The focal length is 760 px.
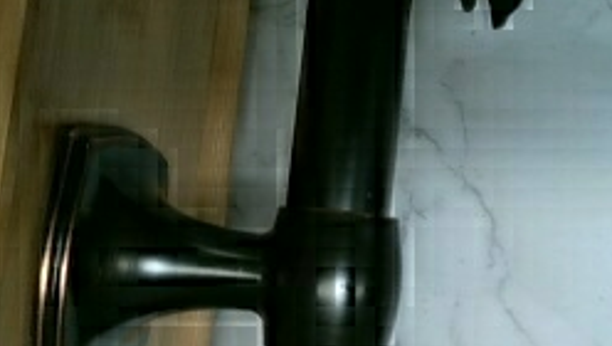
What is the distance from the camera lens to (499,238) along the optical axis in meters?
0.220

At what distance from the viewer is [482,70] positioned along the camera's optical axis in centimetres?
22.3

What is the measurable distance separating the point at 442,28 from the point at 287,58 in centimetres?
4.8

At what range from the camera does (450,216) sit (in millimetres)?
222

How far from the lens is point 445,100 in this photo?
225 mm

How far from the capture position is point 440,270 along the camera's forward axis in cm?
22.2

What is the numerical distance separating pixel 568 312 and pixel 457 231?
0.126 feet

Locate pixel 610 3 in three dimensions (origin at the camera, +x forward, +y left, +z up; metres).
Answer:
(0.219, -0.089, 0.050)

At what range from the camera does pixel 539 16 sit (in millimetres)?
222

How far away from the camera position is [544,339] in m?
0.216

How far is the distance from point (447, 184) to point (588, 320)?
55 mm

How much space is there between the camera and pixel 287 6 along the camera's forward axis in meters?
0.231

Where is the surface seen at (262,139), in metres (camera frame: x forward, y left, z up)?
(0.230, 0.013, 0.010)

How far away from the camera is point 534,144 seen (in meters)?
0.220

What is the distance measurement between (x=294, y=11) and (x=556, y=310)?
117 millimetres

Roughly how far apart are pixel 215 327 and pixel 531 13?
13.2 cm

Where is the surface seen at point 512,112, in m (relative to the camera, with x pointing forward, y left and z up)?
(0.221, -0.061, 0.018)
